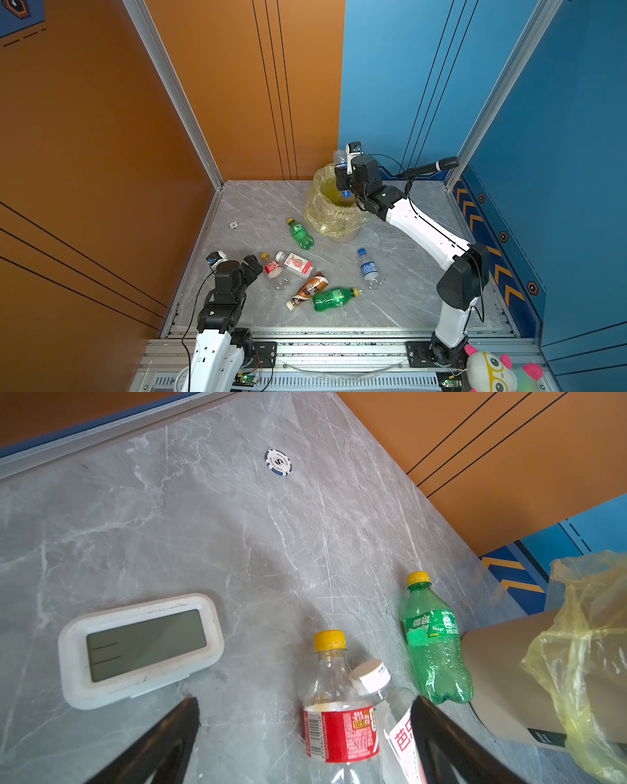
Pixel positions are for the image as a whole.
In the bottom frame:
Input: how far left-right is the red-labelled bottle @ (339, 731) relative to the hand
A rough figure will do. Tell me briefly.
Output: Roughly 3 cm right for the red-labelled bottle @ (339, 731).
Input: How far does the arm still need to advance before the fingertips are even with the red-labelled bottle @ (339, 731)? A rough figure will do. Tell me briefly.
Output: About 4 cm.
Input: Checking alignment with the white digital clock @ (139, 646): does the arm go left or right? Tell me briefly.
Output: The answer is left.
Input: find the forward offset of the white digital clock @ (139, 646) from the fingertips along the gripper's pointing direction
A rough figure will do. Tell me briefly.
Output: Estimated 5 cm.
